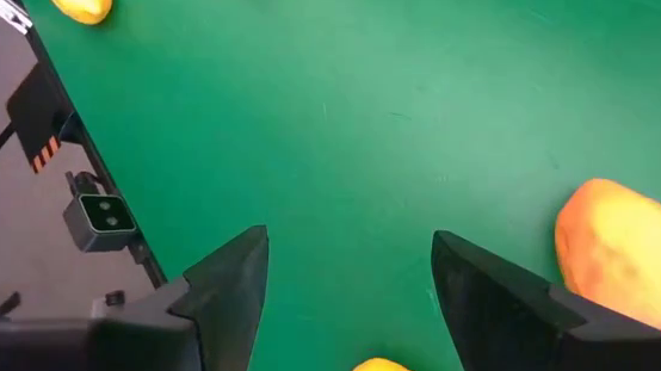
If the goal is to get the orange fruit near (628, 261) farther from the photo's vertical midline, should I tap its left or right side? Left.
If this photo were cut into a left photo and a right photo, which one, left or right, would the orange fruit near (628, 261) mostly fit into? Right.
